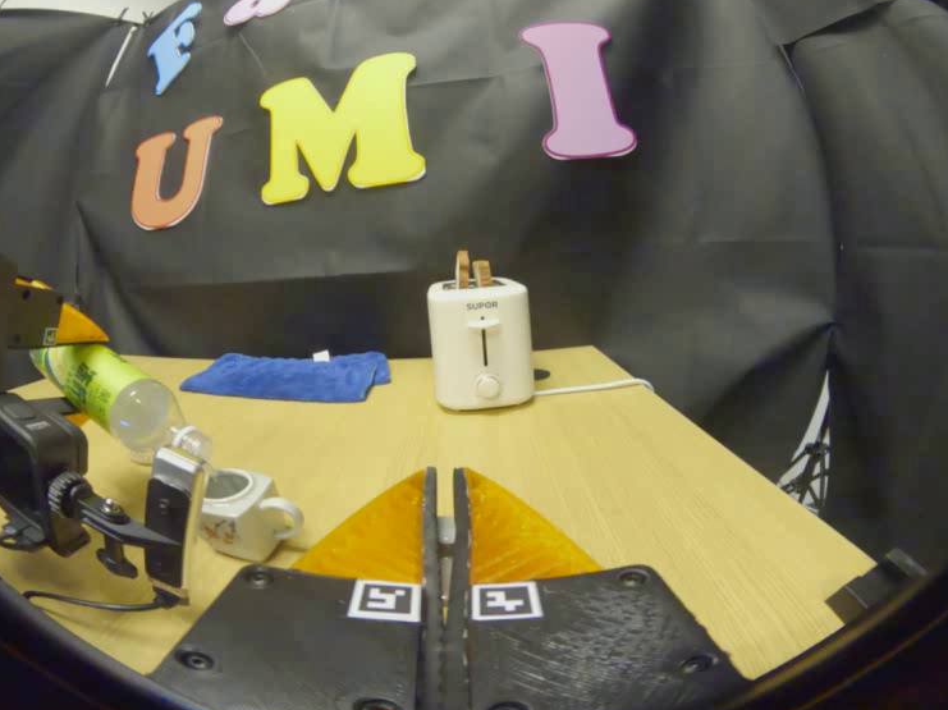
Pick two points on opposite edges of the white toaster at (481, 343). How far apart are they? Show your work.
Actual span: about 12.0 cm
Opposite edges: (431, 347), (530, 340)
Span in pixels = sqrt((530 - 431)^2 + (347 - 340)^2) = 99 px
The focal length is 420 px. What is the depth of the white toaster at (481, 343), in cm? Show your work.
Distance from the camera = focal length * actual span / span in pixels = 420 * 12.0 / 99 = 50.9 cm
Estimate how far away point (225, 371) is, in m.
0.704
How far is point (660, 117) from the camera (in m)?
0.591
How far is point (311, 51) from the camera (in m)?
0.741
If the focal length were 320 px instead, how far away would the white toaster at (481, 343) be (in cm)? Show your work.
Distance from the camera = focal length * actual span / span in pixels = 320 * 12.0 / 99 = 38.8 cm
